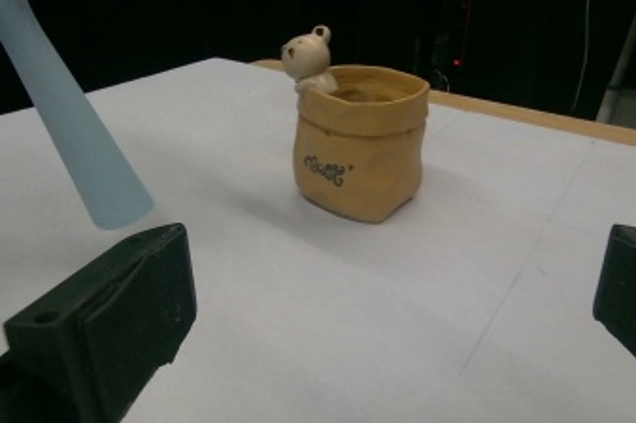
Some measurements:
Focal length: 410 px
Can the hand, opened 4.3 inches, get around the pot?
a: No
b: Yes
b
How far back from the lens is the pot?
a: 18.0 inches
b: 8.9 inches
b
